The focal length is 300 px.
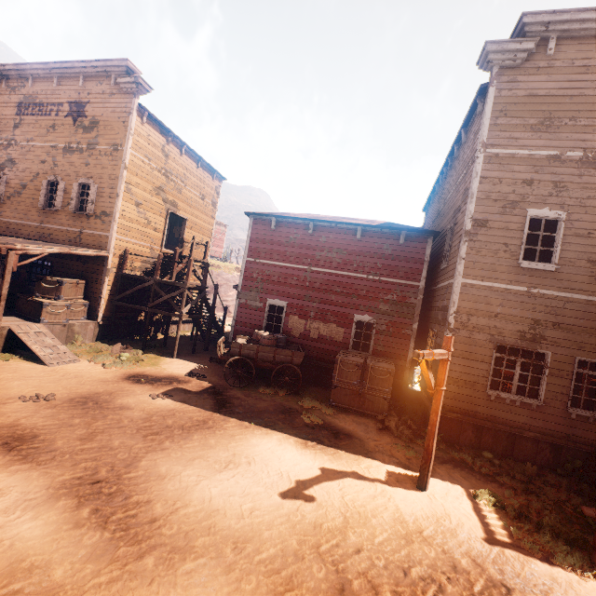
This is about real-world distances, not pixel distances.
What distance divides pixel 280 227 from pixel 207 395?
25.8 feet

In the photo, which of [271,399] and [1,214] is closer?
[271,399]

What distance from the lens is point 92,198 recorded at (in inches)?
548

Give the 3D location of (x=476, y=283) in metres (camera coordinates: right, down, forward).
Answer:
(5.37, -0.43, 8.98)

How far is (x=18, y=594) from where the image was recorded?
322cm

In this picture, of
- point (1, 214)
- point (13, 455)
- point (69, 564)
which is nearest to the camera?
point (69, 564)

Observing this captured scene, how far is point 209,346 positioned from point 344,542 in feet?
44.5

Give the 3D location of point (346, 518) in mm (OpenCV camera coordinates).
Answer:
(860, 3874, 5242)

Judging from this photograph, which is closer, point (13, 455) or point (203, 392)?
point (13, 455)

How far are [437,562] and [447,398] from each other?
518cm

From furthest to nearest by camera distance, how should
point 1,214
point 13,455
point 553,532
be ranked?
point 1,214 → point 553,532 → point 13,455

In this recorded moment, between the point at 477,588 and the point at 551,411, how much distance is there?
6225 mm

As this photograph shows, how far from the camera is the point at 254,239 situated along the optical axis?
14.0 m

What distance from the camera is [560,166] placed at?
8.55 metres

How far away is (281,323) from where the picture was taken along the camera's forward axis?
13555mm

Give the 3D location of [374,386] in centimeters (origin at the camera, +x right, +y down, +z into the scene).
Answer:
(269, 308, 1044)

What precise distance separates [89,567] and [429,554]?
483 centimetres

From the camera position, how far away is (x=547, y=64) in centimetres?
875

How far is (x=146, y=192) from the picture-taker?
593 inches

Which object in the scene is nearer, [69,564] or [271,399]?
[69,564]

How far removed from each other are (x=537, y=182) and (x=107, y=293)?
16997mm

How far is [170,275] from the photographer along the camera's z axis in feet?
49.5

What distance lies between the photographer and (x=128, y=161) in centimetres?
1373
